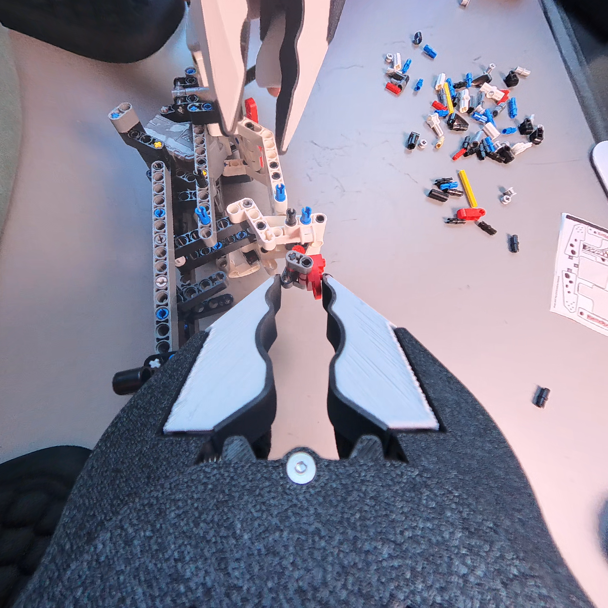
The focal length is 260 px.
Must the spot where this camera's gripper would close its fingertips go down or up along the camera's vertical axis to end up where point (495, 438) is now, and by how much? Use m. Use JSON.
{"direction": "down", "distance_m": 0.047}

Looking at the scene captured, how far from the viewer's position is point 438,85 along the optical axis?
26.7 centimetres

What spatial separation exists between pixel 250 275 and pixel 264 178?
70mm

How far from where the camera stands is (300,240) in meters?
0.140

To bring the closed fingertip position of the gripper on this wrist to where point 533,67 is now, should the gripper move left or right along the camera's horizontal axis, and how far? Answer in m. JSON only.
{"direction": "right", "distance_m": 0.269}

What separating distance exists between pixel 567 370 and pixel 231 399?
0.900ft

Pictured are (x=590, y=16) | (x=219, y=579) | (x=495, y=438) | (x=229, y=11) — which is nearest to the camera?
(x=219, y=579)

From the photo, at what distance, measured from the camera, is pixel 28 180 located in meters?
0.193

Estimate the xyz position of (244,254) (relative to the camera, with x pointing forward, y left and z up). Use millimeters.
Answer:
(166, 38, 32)

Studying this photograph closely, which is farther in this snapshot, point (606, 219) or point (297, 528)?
point (606, 219)

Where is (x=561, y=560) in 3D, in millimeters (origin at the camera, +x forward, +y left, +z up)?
(44, -44, -44)

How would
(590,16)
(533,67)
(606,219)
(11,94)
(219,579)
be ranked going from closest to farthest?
(219,579), (11,94), (606,219), (533,67), (590,16)

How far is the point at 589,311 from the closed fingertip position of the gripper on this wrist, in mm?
261

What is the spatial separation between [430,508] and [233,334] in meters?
0.072

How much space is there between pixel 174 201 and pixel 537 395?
293 millimetres

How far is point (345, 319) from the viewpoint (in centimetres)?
10.1

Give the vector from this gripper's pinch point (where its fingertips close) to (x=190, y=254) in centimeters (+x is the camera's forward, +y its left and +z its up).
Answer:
(-0.8, 6.4, 1.3)

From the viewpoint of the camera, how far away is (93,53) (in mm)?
223

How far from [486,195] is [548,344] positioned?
0.145 m

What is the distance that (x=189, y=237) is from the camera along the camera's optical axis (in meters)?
0.139

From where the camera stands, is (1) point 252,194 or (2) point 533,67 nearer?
(1) point 252,194

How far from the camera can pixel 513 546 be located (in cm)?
4.3

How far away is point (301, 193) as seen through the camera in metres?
0.221

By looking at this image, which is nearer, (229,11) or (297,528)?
(297,528)

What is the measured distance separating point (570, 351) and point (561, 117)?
26.4cm

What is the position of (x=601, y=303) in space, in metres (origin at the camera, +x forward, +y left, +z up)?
(0.227, -0.264, 0.000)

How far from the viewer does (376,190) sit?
9.08 inches
